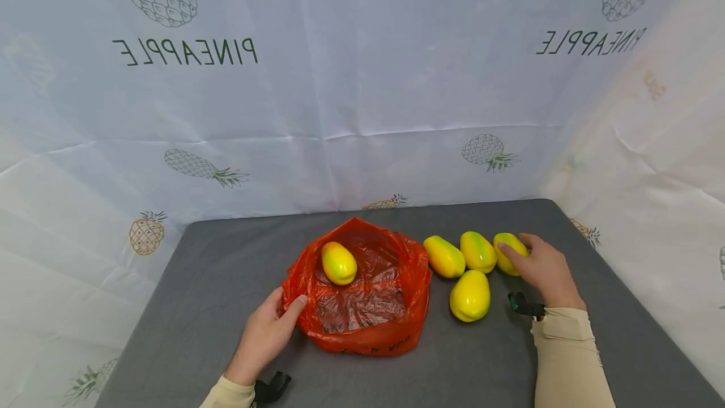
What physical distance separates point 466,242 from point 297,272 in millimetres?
365

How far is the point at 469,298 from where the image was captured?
0.48 meters

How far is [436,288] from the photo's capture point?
0.54 m

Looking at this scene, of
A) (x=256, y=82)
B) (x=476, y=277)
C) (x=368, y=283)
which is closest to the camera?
(x=256, y=82)

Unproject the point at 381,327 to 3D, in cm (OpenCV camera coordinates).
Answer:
(3.0, 22.2, 42.1)

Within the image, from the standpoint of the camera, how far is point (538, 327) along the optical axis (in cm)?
41.7

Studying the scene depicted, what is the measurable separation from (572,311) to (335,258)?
401mm

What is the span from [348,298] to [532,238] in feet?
1.29

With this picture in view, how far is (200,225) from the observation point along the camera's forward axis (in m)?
0.69

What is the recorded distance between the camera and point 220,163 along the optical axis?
535 mm

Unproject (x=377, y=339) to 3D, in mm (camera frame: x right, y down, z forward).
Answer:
(24, 243, 420)

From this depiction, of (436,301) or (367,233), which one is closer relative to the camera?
(436,301)

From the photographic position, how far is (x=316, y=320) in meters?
0.50

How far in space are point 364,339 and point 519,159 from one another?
54.4cm

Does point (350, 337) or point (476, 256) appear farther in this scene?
point (476, 256)

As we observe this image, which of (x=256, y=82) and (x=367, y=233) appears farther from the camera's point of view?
(x=367, y=233)

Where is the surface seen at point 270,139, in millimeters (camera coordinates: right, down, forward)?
(-178, -137, 501)

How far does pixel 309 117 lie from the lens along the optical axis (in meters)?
0.46

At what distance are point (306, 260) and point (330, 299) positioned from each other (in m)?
0.11

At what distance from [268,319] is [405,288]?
26.6 cm

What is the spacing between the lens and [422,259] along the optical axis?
1.657ft

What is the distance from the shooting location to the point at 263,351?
0.37 m

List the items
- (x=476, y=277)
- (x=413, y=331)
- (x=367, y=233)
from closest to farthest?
(x=413, y=331)
(x=476, y=277)
(x=367, y=233)
